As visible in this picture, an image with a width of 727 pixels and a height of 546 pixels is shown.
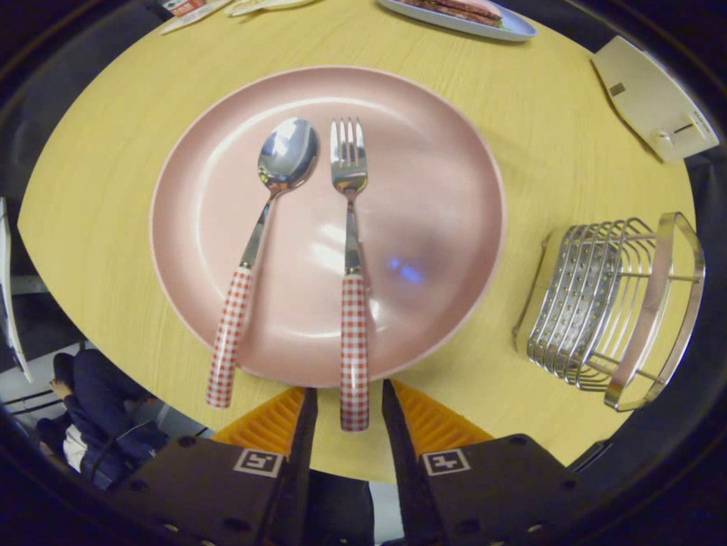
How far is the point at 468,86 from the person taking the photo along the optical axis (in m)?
0.14

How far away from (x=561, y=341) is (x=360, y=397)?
4.39 inches

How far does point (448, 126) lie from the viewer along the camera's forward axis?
0.13 meters

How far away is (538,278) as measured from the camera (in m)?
0.14

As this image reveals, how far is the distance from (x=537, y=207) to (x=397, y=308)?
0.407 ft

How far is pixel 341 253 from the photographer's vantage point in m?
0.15

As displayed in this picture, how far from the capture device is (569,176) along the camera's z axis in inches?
5.80

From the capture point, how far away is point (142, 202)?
5.81 inches

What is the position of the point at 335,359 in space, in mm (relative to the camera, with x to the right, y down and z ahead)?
(-15, 54, 138)

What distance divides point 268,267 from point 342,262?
43 millimetres

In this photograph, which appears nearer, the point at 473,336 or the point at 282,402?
the point at 282,402

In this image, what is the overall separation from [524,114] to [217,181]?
234mm

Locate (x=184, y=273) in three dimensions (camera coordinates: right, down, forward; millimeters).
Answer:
(-109, 0, 137)

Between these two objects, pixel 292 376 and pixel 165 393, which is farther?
pixel 165 393

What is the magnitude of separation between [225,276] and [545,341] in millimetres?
191

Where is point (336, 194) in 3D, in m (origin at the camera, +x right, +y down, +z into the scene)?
(-0.015, -0.051, 0.147)

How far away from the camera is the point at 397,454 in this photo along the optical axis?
83 mm

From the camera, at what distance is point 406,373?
0.15 m

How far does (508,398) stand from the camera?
15.3 centimetres

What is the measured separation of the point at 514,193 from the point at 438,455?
0.559ft
